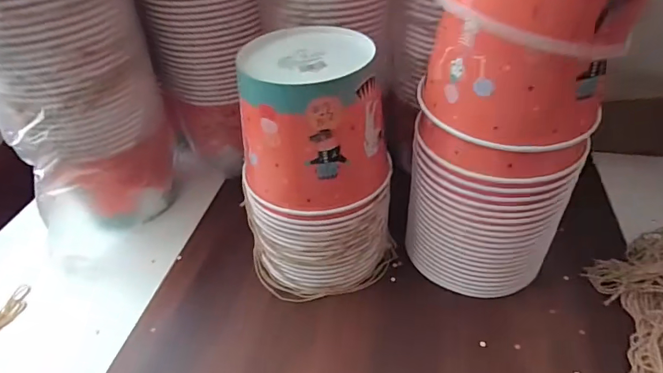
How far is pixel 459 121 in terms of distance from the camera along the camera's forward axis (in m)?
0.37

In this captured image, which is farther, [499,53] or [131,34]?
[131,34]

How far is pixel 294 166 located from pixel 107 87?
259 mm

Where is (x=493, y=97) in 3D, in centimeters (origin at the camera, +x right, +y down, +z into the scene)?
(12.9, -7.0, 34.5)

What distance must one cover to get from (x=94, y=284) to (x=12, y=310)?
9.3 cm

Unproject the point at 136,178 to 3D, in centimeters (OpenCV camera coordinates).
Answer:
(-26.3, -1.1, 57.6)

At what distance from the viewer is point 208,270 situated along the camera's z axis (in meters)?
0.54

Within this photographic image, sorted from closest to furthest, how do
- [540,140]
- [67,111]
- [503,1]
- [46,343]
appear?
[503,1], [540,140], [67,111], [46,343]

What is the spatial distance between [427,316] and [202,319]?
25.8 centimetres

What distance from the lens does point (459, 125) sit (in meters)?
0.38

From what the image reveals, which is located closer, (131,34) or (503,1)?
(503,1)

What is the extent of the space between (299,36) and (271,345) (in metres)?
0.33

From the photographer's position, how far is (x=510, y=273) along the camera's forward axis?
474 millimetres

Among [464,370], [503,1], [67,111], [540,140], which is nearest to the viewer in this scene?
[503,1]

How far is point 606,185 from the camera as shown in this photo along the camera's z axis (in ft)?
2.08

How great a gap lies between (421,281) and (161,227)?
38.0cm

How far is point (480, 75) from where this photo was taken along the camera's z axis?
0.34 m

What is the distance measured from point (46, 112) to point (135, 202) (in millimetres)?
168

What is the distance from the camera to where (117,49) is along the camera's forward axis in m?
0.49

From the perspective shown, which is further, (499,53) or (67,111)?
(67,111)

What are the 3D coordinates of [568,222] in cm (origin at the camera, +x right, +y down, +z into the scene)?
(32.1, 4.9, 58.2)

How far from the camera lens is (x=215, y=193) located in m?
0.68

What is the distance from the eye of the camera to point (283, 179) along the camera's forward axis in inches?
16.45
